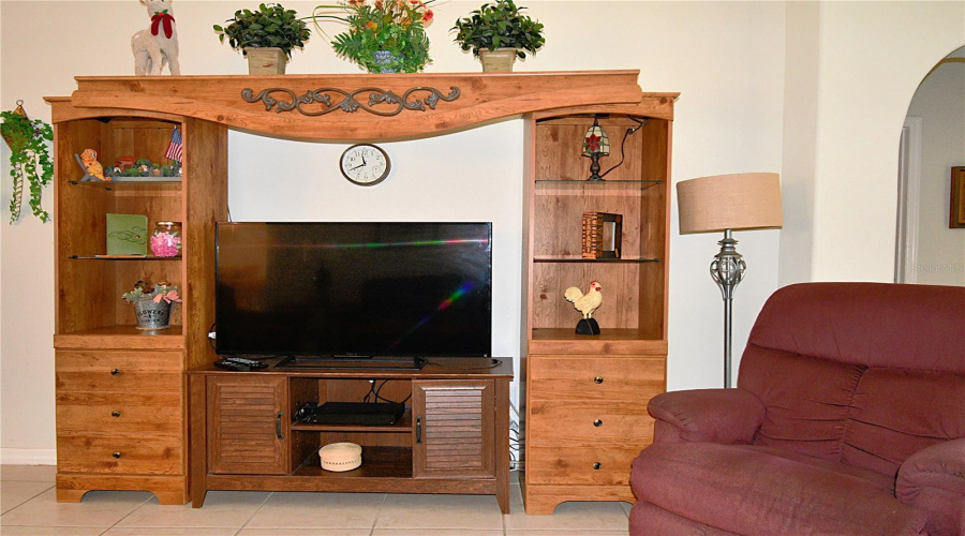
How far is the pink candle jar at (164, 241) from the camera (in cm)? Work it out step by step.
Opposite edges: (165, 221), (165, 257)
Real size across the view ≈ 17.3 cm
Size in pixels = 257 − 221 = 36 px
Focal length ≈ 610 px
Distance = focal length × real size / size in pixels = 610 × 17.3 / 36 = 293.1 cm
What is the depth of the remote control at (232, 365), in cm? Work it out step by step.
Opposite edges: (215, 362), (250, 370)
Real size across the view ≈ 16.5 cm
Size in pixels = √((250 − 215)² + (370 − 362)²) = 36 px
Distance = focal length × real size / size in pixels = 610 × 16.5 / 36 = 279.6 cm
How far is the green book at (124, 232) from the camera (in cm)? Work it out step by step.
Opposite edges: (106, 235), (148, 235)
Real size across the view ≈ 20.8 cm
Size in pixels = 148 − 106 = 42 px
Distance = focal length × real size / size in pixels = 610 × 20.8 / 42 = 302.1 cm
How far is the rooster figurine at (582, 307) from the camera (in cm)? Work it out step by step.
Opposite edges: (592, 281), (592, 336)
Real size across the view ≈ 25.9 cm
Size in pixels = 336 − 281 = 55 px
Distance = focal length × real size / size in pixels = 610 × 25.9 / 55 = 287.3 cm
